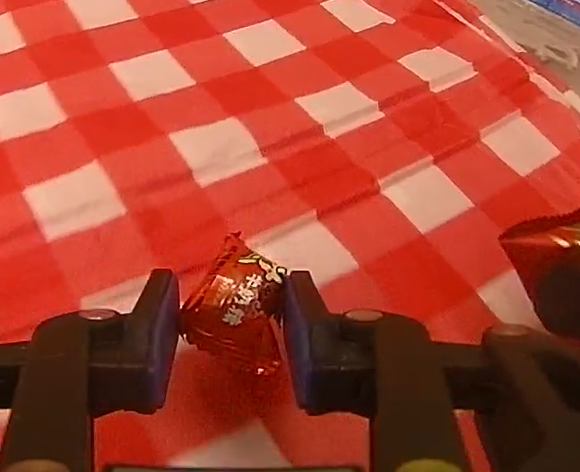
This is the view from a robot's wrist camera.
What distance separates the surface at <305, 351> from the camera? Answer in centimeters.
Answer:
Roughly 11.0cm
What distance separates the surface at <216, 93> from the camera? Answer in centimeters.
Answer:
Roughly 26.2cm
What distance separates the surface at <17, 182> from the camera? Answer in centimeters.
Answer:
Roughly 21.7cm
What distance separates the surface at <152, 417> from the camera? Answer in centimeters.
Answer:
Roughly 17.4cm
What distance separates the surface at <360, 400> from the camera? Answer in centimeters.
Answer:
Roughly 10.2cm
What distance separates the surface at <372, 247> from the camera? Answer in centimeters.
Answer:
Roughly 22.3cm
